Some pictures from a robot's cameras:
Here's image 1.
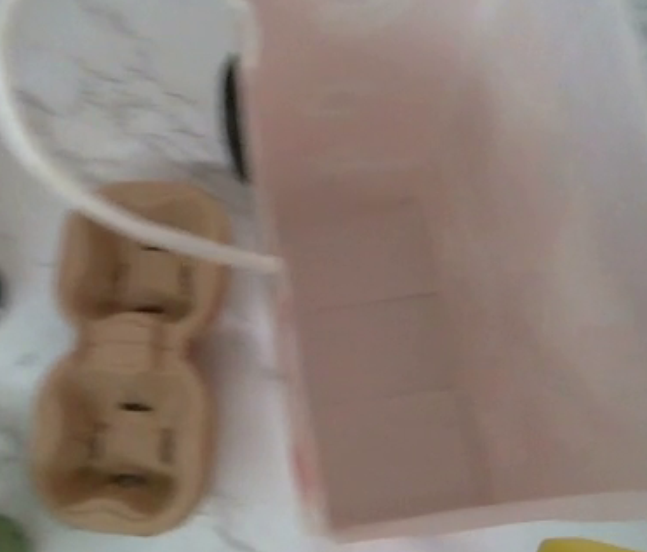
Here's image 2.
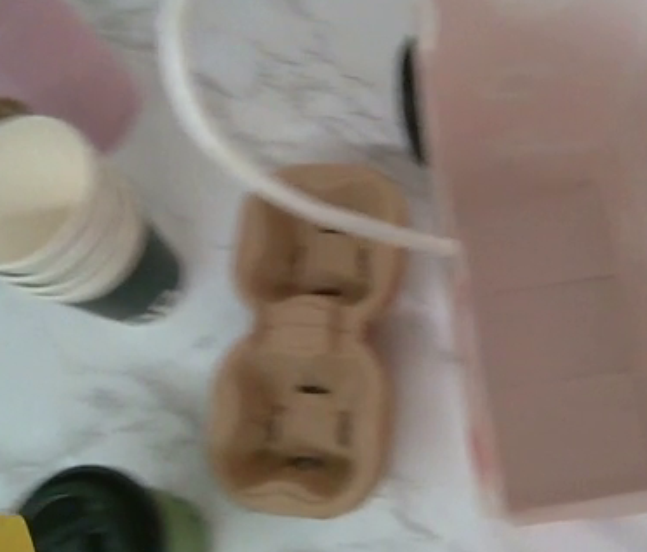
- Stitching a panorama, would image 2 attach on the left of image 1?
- Yes
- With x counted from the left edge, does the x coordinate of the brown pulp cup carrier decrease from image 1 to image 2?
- No
